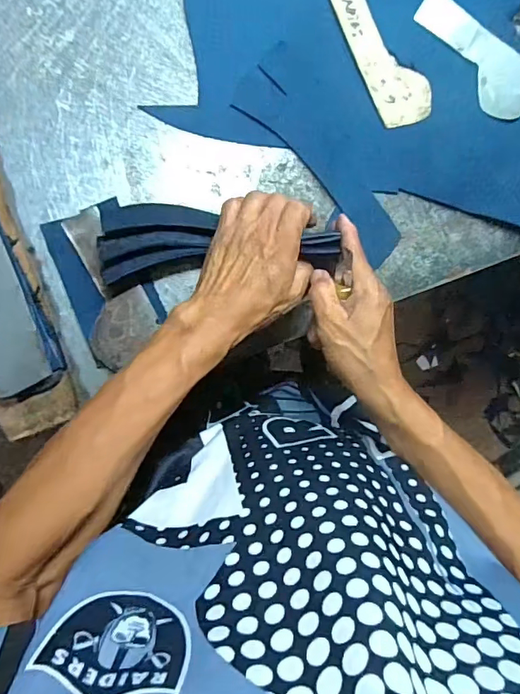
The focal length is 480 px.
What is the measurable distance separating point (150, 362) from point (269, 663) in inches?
8.36

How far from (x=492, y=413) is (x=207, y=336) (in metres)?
1.351

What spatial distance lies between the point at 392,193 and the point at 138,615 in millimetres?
402

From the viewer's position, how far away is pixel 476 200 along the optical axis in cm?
46.5

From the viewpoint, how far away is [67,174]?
1.477 feet

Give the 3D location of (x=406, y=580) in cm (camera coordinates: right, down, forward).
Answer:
(8.3, 13.1, 27.4)

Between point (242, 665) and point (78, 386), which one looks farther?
point (78, 386)

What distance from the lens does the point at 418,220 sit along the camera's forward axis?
0.468m

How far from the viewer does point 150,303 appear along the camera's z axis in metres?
0.460

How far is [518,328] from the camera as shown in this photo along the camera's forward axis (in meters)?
1.416

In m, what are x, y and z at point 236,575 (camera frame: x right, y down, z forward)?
(-0.012, 0.129, 0.284)

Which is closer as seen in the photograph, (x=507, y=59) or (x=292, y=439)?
(x=292, y=439)

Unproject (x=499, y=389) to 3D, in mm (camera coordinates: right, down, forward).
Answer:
(748, 130, 1453)

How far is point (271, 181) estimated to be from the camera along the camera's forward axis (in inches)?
18.15

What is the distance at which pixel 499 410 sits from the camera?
4.814 ft

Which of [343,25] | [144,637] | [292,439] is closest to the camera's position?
[144,637]

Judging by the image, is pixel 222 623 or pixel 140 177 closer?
pixel 222 623

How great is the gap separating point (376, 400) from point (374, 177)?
0.225 m

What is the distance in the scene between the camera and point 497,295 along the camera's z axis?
1.383 metres

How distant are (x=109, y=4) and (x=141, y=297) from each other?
0.266 meters

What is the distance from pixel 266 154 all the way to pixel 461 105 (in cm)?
20.0

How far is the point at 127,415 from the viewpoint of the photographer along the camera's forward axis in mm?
357

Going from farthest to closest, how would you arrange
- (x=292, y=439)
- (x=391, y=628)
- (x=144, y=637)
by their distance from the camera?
1. (x=292, y=439)
2. (x=144, y=637)
3. (x=391, y=628)
